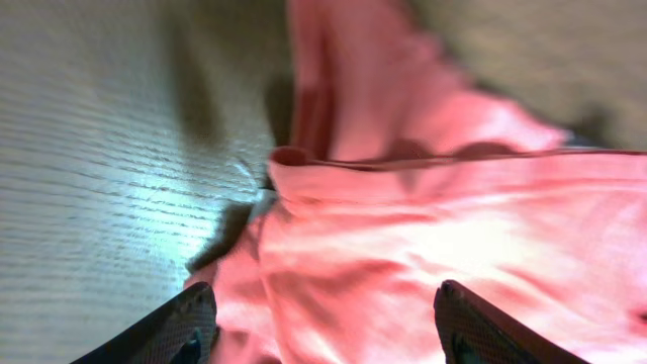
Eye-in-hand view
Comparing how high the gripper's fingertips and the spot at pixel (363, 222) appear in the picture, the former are lower.
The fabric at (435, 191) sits 8.6 centimeters from the gripper's fingertips.
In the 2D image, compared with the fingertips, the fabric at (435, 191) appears higher.
